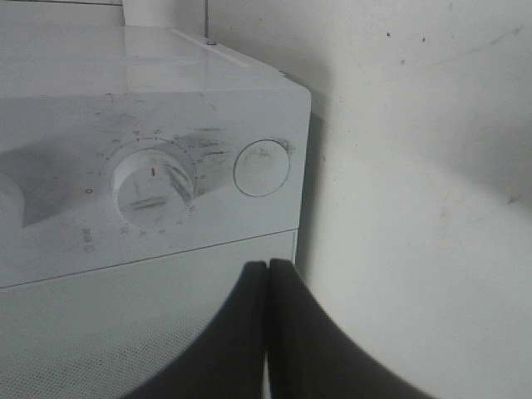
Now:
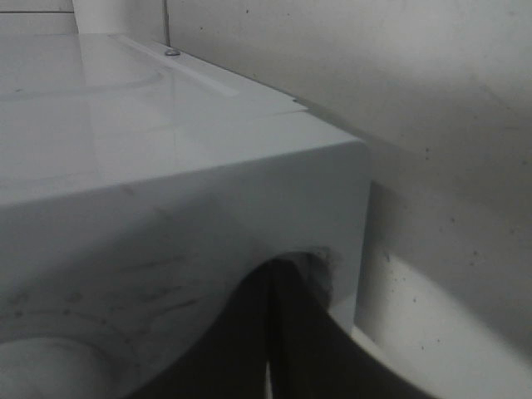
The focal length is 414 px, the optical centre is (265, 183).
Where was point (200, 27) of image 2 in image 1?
[230, 27]
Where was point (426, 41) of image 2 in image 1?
[341, 42]
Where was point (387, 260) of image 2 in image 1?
[324, 160]
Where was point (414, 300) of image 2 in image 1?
[334, 179]
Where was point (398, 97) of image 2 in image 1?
[330, 71]
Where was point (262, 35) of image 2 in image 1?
[268, 35]
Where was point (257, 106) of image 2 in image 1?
[259, 73]
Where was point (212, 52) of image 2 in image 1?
[237, 44]
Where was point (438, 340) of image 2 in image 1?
[343, 198]
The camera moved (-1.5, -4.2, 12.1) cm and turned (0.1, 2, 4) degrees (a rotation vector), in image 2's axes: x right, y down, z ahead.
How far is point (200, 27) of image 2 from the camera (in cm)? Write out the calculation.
Same point in image 1: (230, 27)
Lens distortion: small
With the camera's turn undone = (230, 27) rotated by (-0.1, -2, -4) degrees = (205, 31)
Disparity in x = 205 - 200 = 5 px, too small to triangulate
Estimated depth ≈ 25.5 cm
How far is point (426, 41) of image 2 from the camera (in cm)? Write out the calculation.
Same point in image 1: (341, 42)
Lens distortion: small
With the camera's turn undone = (341, 42) rotated by (-0.1, -2, -4) degrees = (316, 39)
Disparity in x = 316 - 426 = -110 px
Pixels from centre = 316 - 265 = 51 px
Depth = (focal length · move right - pixels from centre · move ahead) / disparity = (414 · (-1.5) - 51 · 12.1) / (-110) = (-621 - 617.1) / (-110) = -1238.1 / (-110) = 11.3 cm
